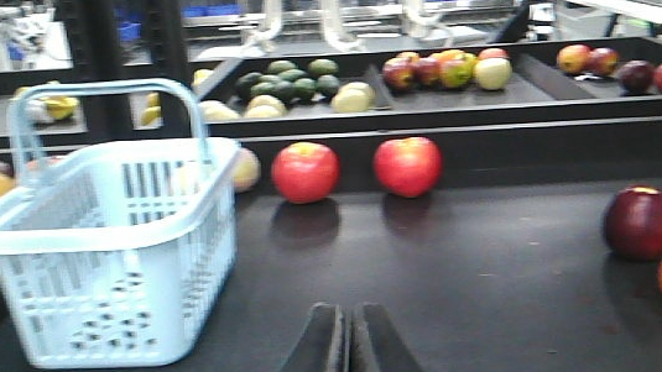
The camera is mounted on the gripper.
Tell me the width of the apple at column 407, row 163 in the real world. 9.9 cm
